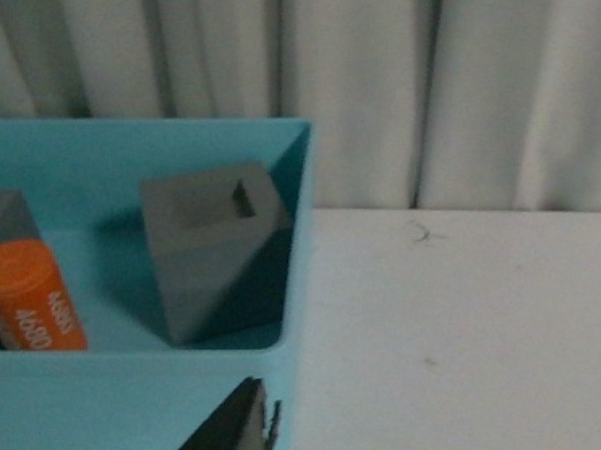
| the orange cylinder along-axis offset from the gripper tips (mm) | 233 |
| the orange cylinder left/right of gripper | left |
